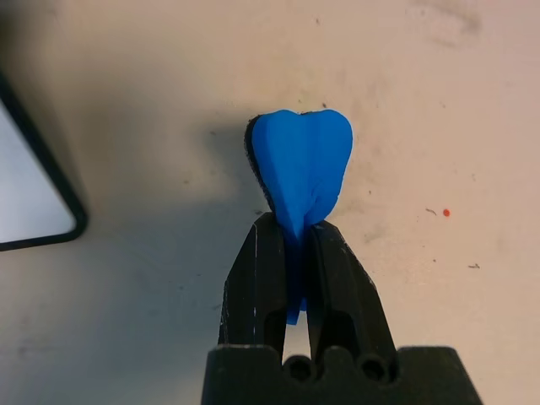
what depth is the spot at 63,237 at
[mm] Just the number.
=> 146
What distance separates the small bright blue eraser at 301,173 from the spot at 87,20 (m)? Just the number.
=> 0.119
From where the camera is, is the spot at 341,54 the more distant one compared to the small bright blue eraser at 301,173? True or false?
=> True.
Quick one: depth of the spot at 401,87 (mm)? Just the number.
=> 140
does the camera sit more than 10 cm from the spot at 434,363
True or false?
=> False.
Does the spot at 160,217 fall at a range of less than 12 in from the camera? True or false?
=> True.
